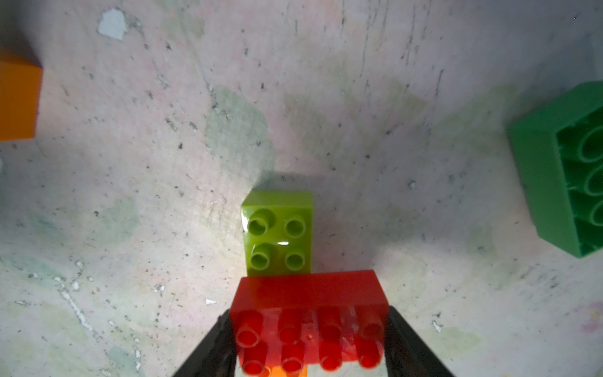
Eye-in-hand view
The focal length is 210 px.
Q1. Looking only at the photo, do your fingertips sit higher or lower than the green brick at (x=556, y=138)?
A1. lower

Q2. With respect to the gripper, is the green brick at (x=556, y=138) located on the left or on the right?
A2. right

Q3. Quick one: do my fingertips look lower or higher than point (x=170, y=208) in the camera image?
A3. lower

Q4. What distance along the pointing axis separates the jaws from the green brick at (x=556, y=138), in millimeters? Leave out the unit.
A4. 18

